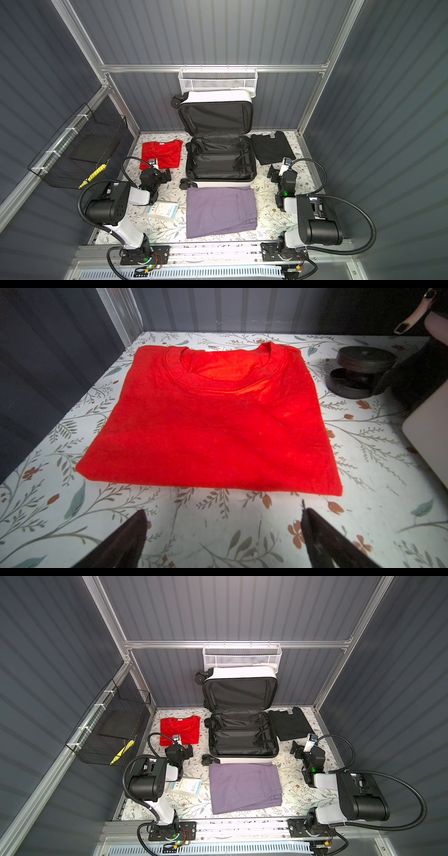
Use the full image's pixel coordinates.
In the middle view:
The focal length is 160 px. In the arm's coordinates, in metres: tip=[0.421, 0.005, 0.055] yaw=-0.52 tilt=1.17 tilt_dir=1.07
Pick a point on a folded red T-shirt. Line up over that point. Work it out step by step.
Folded red T-shirt: pixel (213, 423)
Where the gripper would land: (225, 532)
Offset right in the picture: about -0.011 m
Offset up in the picture: about 0.089 m
Picture right, in the arm's axes = (cos(yaw), sin(yaw)) = (cos(-0.52), sin(-0.52)) = (0.868, -0.497)
Picture up, in the arm's axes = (-sin(yaw), cos(yaw)) = (0.497, 0.868)
Move = offset right * picture right + offset up * picture up = -0.011 * (0.868, -0.497) + 0.089 * (0.497, 0.868) = (0.035, 0.083) m
Goal = tip + move = (0.421, 0.005) + (0.035, 0.083) = (0.456, 0.088) m
Length of the move = sqrt(0.035^2 + 0.083^2) = 0.090 m
Lined up already (within 0.02 m)? 0.090 >= 0.02, so no
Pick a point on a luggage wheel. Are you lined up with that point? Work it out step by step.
Luggage wheel: pixel (358, 370)
Where the gripper would land: (225, 532)
Offset right in the picture: about 0.157 m
Offset up in the picture: about 0.140 m
Picture right, in the arm's axes = (cos(yaw), sin(yaw)) = (cos(-0.52), sin(-0.52)) = (0.868, -0.497)
Picture up, in the arm's axes = (-sin(yaw), cos(yaw)) = (0.497, 0.868)
Move = offset right * picture right + offset up * picture up = 0.157 * (0.868, -0.497) + 0.140 * (0.497, 0.868) = (0.206, 0.043) m
Goal = tip + move = (0.421, 0.005) + (0.206, 0.043) = (0.627, 0.048) m
Length of the move = sqrt(0.206^2 + 0.043^2) = 0.210 m
Lined up (within 0.02 m)? 0.210 >= 0.02, so no
